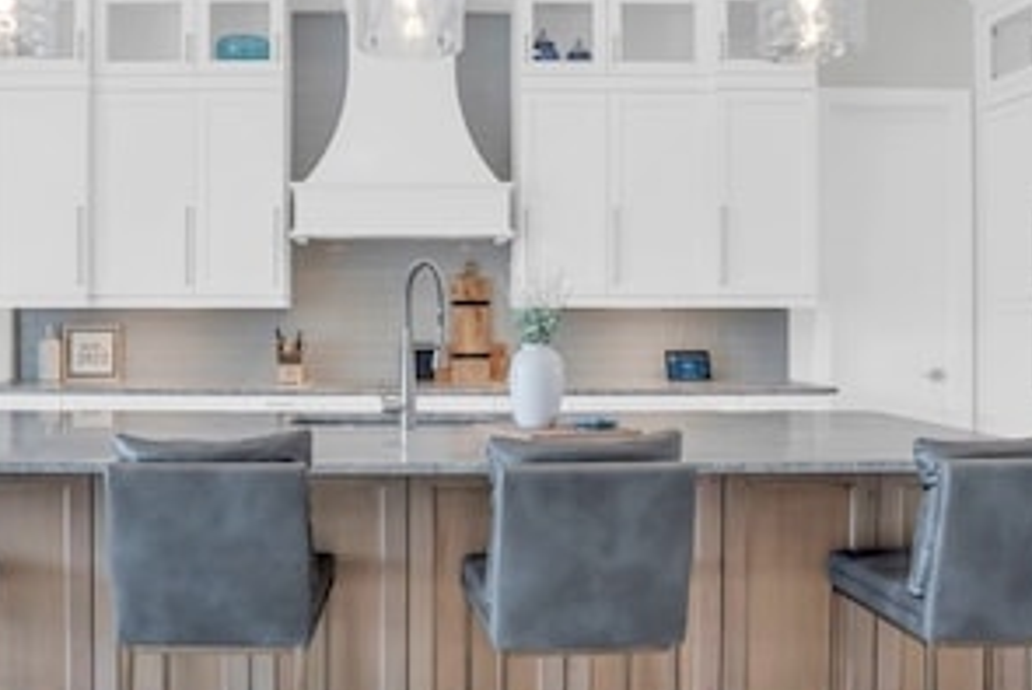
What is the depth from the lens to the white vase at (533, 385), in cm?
289.7
